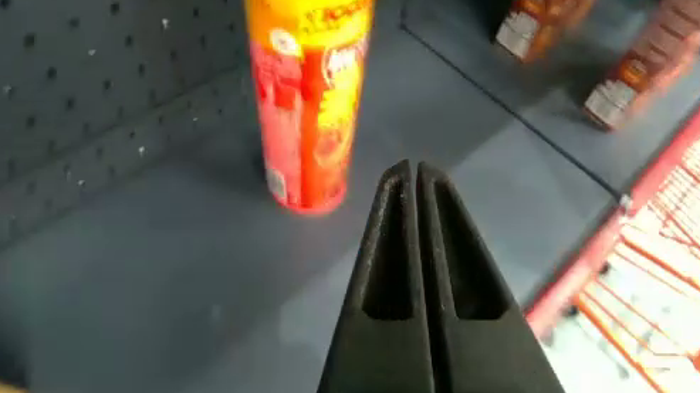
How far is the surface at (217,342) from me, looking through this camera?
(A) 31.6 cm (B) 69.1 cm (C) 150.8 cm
(A)
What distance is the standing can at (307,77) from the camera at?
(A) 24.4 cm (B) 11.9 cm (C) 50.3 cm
(A)
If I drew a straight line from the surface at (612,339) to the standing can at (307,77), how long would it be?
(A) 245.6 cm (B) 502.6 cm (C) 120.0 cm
(C)
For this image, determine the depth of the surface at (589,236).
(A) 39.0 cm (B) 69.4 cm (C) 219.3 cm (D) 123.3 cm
(A)
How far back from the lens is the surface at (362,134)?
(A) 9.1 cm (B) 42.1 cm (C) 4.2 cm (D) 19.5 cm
(B)
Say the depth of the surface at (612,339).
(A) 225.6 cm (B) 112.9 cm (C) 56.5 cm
(B)
